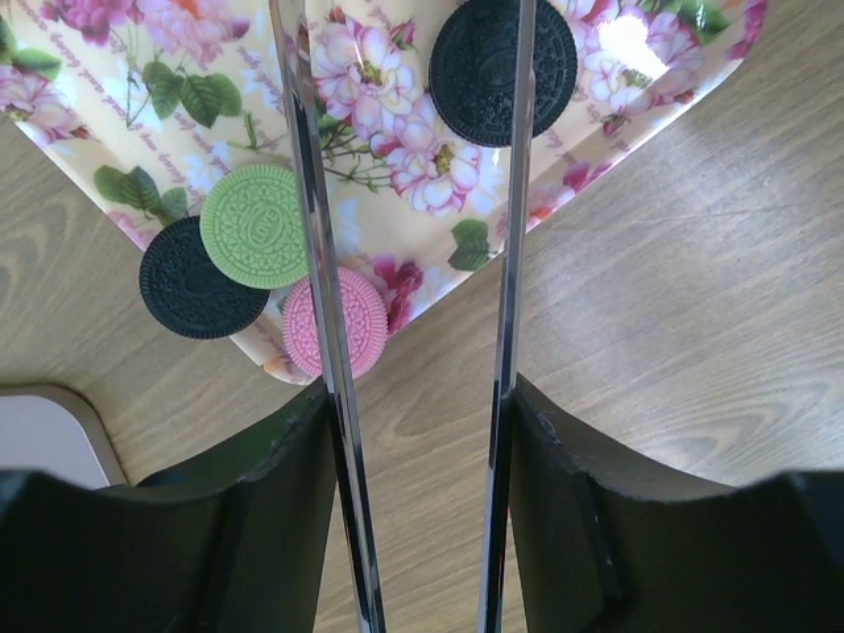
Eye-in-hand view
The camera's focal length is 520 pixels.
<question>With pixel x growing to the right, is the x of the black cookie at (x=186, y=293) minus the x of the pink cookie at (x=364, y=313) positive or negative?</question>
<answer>negative</answer>
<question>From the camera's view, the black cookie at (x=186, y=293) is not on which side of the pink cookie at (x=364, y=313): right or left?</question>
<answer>right</answer>
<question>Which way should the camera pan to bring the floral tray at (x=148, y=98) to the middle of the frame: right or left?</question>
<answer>left</answer>
